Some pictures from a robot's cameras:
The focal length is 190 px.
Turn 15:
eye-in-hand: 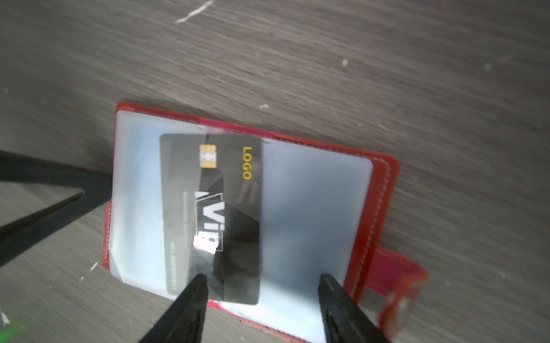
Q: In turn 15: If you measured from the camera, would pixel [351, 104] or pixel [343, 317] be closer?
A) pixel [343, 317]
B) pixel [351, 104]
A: A)
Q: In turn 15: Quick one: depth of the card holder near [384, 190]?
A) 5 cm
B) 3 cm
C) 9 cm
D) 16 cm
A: C)
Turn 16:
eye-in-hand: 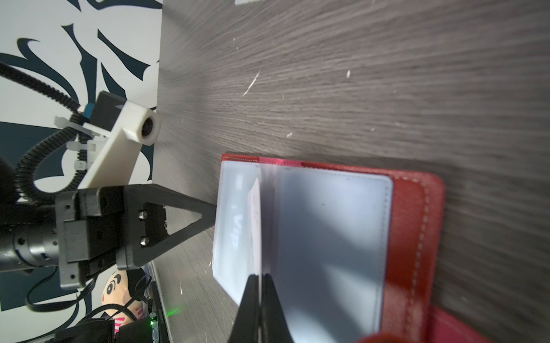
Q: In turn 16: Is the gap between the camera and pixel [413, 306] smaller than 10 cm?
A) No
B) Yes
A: B)
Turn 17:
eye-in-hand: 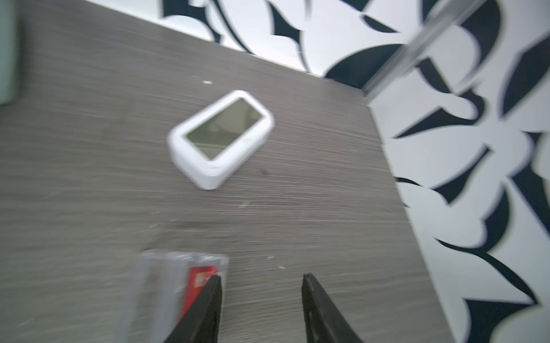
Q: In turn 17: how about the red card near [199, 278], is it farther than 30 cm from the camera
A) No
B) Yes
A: A)
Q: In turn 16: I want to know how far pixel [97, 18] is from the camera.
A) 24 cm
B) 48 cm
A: B)
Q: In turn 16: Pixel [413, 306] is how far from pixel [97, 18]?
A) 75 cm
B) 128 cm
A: A)
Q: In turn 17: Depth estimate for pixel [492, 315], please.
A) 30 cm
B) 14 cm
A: A)
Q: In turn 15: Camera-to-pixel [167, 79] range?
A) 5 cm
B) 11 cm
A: B)
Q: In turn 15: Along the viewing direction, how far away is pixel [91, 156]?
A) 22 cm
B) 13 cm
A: B)
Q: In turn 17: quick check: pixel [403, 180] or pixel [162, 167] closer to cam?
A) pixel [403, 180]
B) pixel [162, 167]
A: B)
